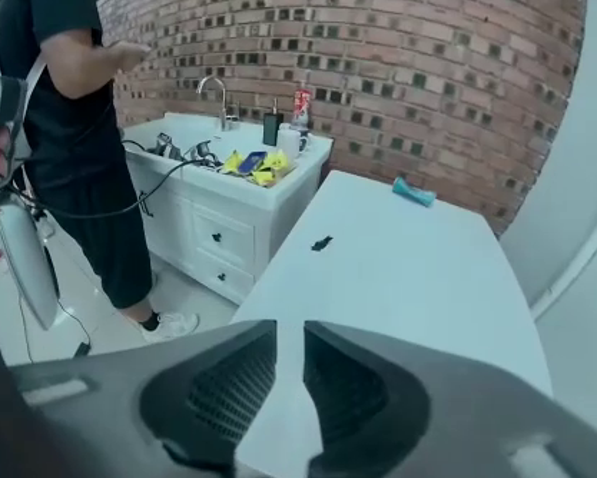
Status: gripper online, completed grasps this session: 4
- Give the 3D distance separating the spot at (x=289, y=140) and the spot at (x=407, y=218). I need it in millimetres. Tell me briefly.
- It comes to 463 millimetres.
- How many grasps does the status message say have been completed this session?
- The status message says 4 grasps have been completed this session.
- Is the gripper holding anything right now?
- No, the gripper's jaws are open and empty.
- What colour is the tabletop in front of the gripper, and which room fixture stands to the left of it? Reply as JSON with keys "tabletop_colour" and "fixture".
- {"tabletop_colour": "white", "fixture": "sink cabinet"}
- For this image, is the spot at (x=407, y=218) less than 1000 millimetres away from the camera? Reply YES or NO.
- YES
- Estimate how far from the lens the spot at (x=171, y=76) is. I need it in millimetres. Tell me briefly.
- About 884 millimetres from the camera.
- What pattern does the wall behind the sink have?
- Reddish bricks with scattered dark ones
